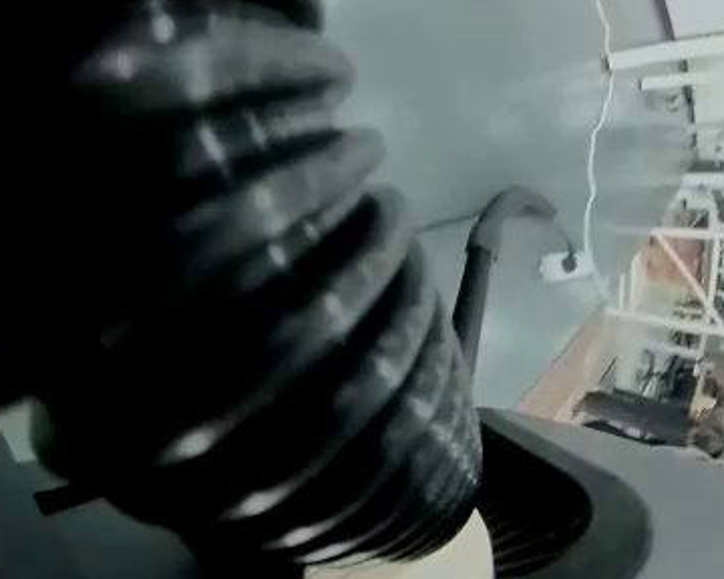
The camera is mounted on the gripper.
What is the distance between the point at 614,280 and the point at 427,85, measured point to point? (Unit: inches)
About 39.7 in.
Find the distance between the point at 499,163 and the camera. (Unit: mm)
About 473 mm.
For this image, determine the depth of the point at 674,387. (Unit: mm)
About 2562 mm.
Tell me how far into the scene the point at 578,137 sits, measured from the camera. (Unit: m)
About 0.607 m.
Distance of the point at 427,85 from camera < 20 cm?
No.
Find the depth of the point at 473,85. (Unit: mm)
About 417 mm.
